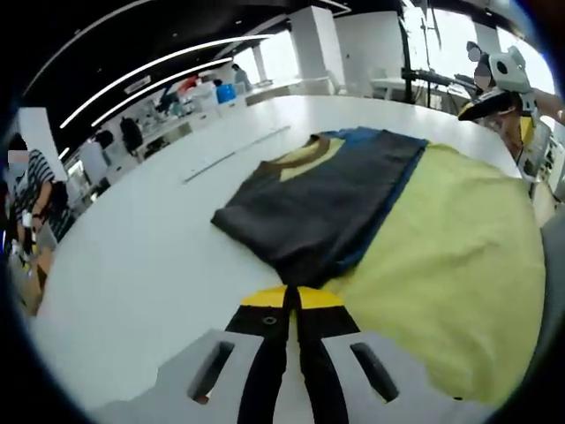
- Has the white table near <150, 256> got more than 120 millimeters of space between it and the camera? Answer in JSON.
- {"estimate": true}
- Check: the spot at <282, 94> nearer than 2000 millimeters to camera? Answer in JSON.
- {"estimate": false}
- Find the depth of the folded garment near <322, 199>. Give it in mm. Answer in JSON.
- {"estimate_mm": 199}
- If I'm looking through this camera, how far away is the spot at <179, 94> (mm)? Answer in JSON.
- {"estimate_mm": 4397}
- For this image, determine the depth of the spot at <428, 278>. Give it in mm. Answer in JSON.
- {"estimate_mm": 110}
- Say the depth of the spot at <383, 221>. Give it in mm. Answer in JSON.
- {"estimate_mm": 163}
